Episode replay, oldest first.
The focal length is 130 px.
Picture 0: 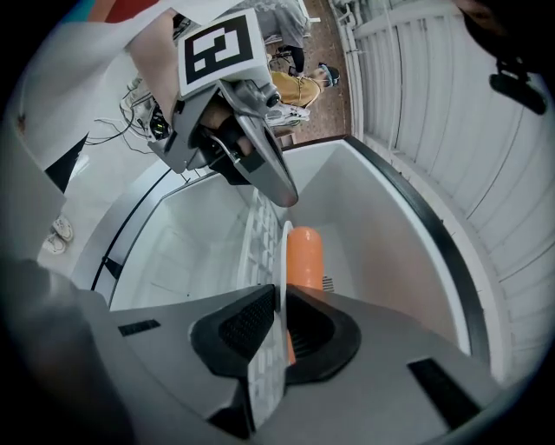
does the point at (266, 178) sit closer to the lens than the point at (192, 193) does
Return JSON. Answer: {"estimate": true}
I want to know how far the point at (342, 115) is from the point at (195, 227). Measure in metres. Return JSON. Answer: {"estimate_m": 3.100}
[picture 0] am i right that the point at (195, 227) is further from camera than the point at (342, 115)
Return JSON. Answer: {"estimate": false}
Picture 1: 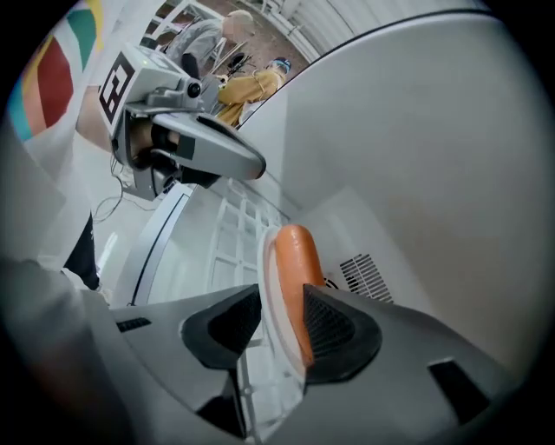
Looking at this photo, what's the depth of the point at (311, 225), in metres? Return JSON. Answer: {"estimate_m": 0.261}
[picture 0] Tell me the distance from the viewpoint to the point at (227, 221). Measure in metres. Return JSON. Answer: {"estimate_m": 0.298}
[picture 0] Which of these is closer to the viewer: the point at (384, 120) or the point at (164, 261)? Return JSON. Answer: {"estimate": "point at (164, 261)"}
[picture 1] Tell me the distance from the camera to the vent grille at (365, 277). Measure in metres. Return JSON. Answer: {"estimate_m": 0.164}
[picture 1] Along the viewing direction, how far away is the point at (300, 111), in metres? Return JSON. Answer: {"estimate_m": 0.142}
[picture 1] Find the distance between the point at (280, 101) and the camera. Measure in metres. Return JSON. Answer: {"estimate_m": 0.134}
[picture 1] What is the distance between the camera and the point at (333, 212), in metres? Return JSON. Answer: {"estimate_m": 0.240}
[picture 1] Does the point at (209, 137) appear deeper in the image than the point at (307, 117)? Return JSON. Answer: {"estimate": false}
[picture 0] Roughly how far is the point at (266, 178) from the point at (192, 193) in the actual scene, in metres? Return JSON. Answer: {"estimate_m": 0.199}
